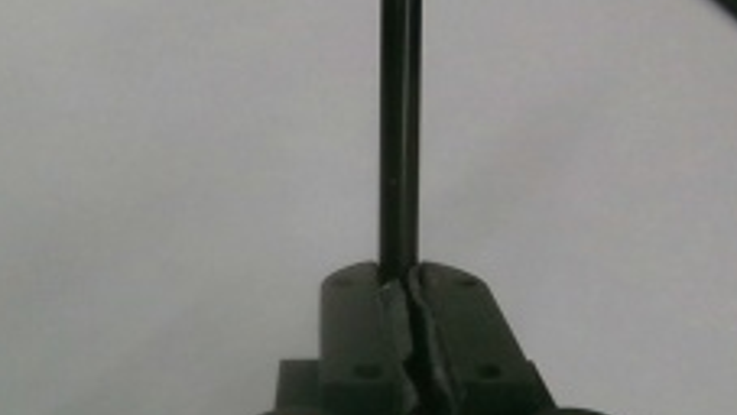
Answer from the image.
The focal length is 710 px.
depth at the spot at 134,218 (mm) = 193
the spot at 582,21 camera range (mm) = 286
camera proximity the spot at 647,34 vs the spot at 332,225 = spot at 332,225
